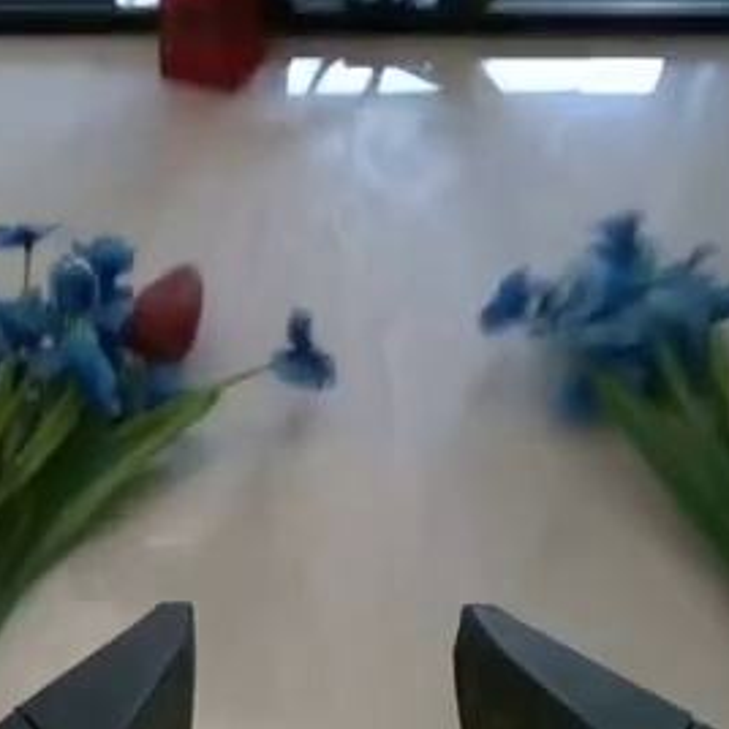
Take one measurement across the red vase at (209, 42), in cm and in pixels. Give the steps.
Actual size ≈ 6.5 cm
Edges: (161, 42), (265, 42)
Apparent size = 265 - 161 = 104 px
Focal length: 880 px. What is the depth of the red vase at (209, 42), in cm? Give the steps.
Depth = focal length * actual size / apparent size = 880 * 6.5 / 104 = 55.0 cm
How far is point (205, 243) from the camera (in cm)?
45.8
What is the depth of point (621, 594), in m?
0.33
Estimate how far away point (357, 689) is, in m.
0.31
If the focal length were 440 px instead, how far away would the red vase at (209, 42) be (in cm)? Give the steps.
Depth = focal length * actual size / apparent size = 440 * 6.5 / 104 = 27.5 cm
